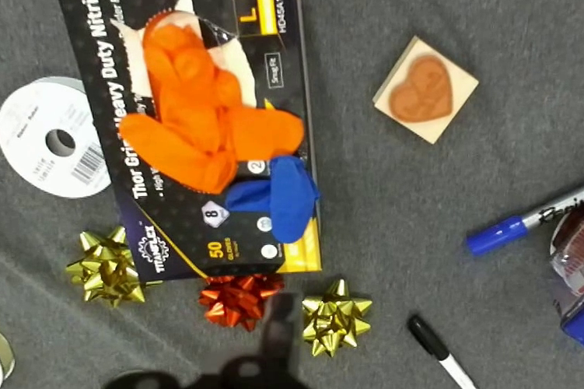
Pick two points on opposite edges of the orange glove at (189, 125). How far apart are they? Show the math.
Actual span ≈ 7.6 cm
Edges: (153, 168), (233, 74)
Span in pixels = √((233 − 153)² + (168 − 74)²) = 123 px
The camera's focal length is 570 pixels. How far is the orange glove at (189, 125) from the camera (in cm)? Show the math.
Distance from the camera = focal length × actual span ÷ span in pixels = 570 × 7.6 ÷ 123 = 35.2 cm
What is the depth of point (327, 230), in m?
0.445
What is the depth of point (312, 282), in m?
0.468
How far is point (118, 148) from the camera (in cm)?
35.3
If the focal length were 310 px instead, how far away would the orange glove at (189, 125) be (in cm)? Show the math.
Distance from the camera = focal length × actual span ÷ span in pixels = 310 × 7.6 ÷ 123 = 19.2 cm
